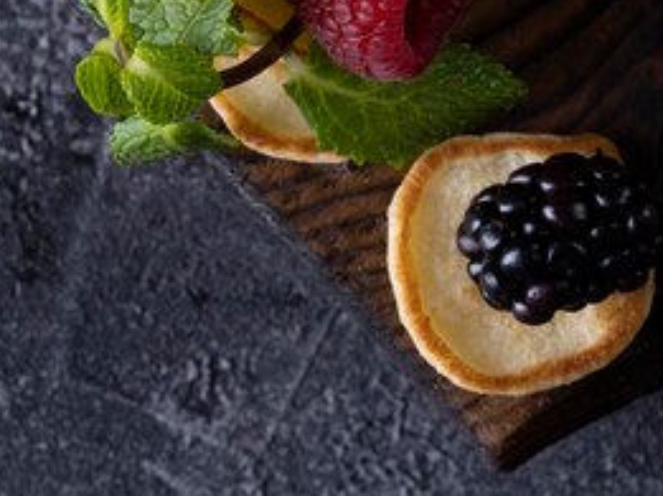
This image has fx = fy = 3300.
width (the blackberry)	0.7 inches
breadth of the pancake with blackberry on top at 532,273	1.2 inches
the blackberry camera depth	14.6 inches
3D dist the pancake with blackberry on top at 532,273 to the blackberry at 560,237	0.2 inches
